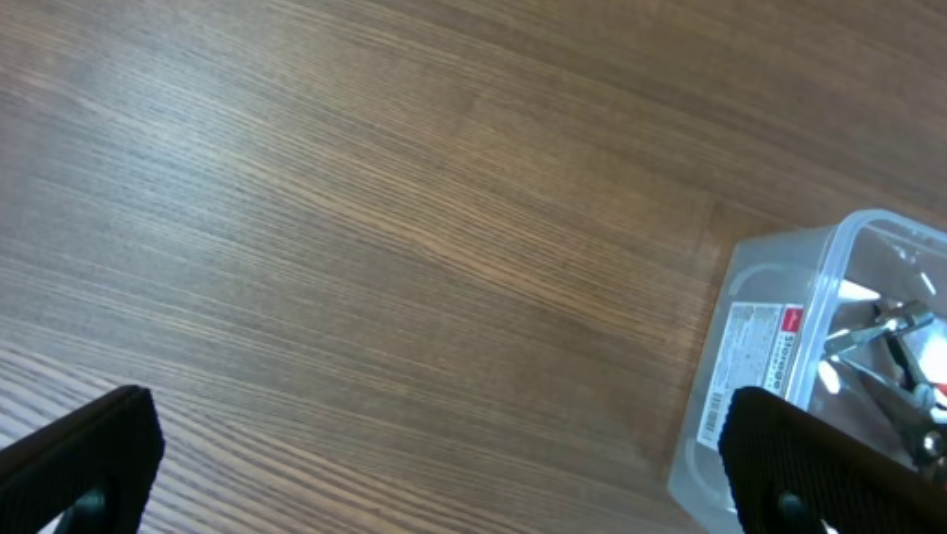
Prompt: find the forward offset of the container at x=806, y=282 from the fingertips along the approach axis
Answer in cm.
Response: 16.8 centimetres

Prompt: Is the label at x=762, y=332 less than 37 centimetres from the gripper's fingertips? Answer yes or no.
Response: Yes

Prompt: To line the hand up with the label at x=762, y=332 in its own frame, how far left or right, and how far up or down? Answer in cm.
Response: 16.2 centimetres right, then 12.0 centimetres down

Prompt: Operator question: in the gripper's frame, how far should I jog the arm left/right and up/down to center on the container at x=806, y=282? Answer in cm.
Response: 17.2 centimetres right, then 8.6 centimetres down

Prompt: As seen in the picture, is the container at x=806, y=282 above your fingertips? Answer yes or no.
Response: Yes

